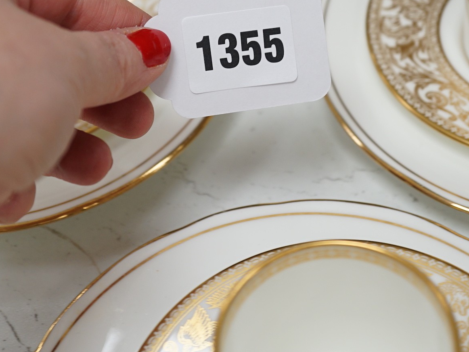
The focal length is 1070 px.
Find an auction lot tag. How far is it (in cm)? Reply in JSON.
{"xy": [242, 45], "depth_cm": 29.3}
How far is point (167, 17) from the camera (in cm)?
29.3
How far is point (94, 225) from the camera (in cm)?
33.1
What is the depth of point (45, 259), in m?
0.32
